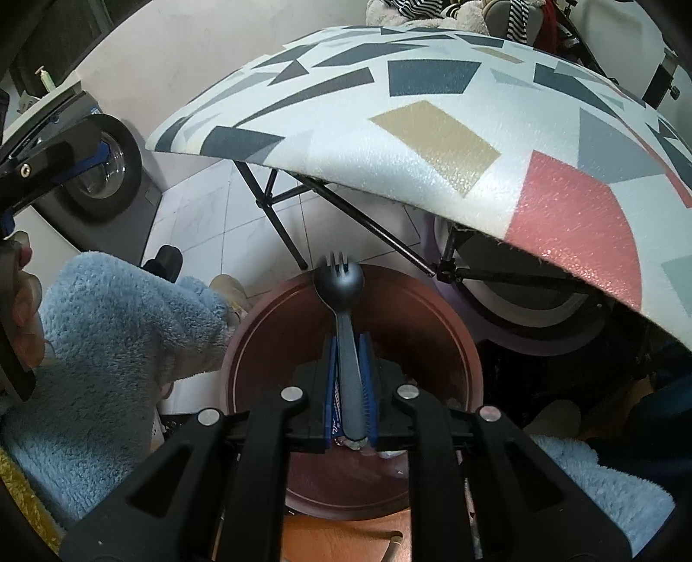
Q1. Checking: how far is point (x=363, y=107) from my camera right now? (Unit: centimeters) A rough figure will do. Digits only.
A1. 17

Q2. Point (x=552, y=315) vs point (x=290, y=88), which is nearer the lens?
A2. point (x=290, y=88)

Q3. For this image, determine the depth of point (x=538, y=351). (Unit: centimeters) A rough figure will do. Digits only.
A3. 32

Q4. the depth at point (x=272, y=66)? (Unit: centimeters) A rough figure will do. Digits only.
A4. 32

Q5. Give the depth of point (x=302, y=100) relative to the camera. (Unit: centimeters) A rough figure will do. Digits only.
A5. 20

